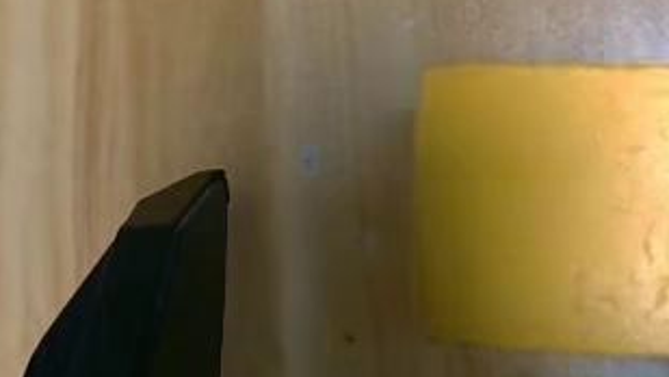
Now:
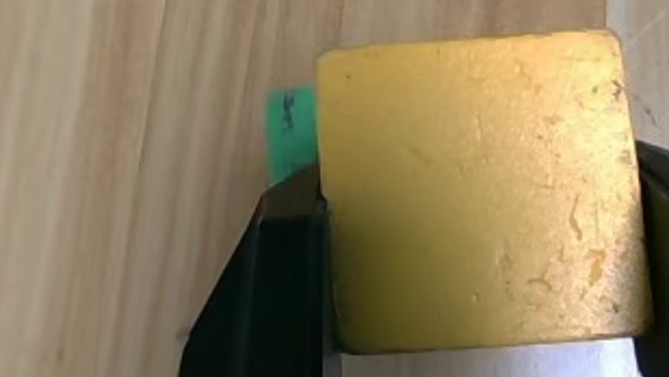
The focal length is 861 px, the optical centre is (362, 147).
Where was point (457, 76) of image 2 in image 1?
moved
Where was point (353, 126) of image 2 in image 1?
moved
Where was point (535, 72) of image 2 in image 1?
moved
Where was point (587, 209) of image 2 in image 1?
moved
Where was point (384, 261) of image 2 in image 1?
moved
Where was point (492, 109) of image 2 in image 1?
moved
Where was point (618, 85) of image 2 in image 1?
moved
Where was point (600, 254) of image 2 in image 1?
moved
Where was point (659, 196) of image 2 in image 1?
on the gripper
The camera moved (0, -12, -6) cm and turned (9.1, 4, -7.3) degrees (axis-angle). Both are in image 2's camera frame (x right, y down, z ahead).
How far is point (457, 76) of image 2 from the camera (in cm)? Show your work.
In image 1: it moved, so can't triangulate
Estimated depth: about 11.3 cm
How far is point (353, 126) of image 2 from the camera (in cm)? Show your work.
In image 1: it moved, so can't triangulate
Estimated depth: about 11.3 cm
